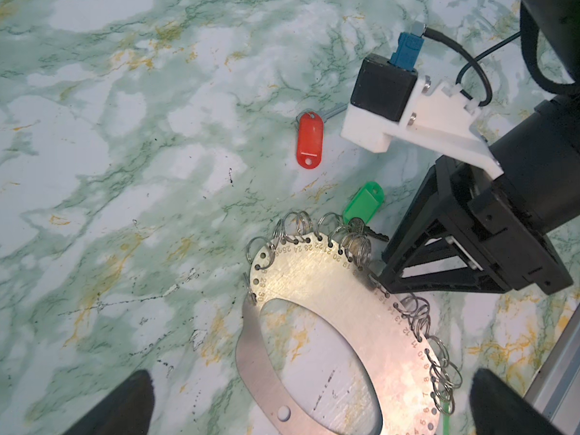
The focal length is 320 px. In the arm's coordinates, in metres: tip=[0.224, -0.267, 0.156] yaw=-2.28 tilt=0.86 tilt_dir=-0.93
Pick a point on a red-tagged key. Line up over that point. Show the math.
Red-tagged key: pixel (310, 123)
Going straight down, the gripper lands at: (254, 356)
Error right in the picture ≈ 0.037 m
Error up in the picture ≈ 0.172 m
Picture right, in the arm's axes = (cos(yaw), sin(yaw)) = (cos(-2.28), sin(-2.28)) = (-0.651, -0.759)
Picture up, in the arm's axes = (-sin(yaw), cos(yaw)) = (0.759, -0.651)
Move = error right × picture right + error up × picture up = 0.037 × (-0.651, -0.759) + 0.172 × (0.759, -0.651) = (0.106, -0.140) m
Goal = tip + move = (0.224, -0.267) + (0.106, -0.140) = (0.330, -0.407) m
Length of the move = √(0.106² + (-0.140)²) = 0.176 m
Lined up already (within 0.02 m)? 0.176 ≥ 0.02, so no
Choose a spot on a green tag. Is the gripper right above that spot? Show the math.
Green tag: pixel (365, 203)
Going straight down, the gripper lands at: (254, 356)
Error right in the picture ≈ 0.086 m
Error up in the picture ≈ 0.111 m
Picture right, in the arm's axes = (cos(yaw), sin(yaw)) = (cos(-2.28), sin(-2.28)) = (-0.651, -0.759)
Picture up, in the arm's axes = (-sin(yaw), cos(yaw)) = (0.759, -0.651)
Move = error right × picture right + error up × picture up = 0.086 × (-0.651, -0.759) + 0.111 × (0.759, -0.651) = (0.028, -0.138) m
Goal = tip + move = (0.224, -0.267) + (0.028, -0.138) = (0.252, -0.405) m
Length of the move = √(0.028² + (-0.138)²) = 0.141 m
Lined up (within 0.02 m)? 0.141 ≥ 0.02, so no
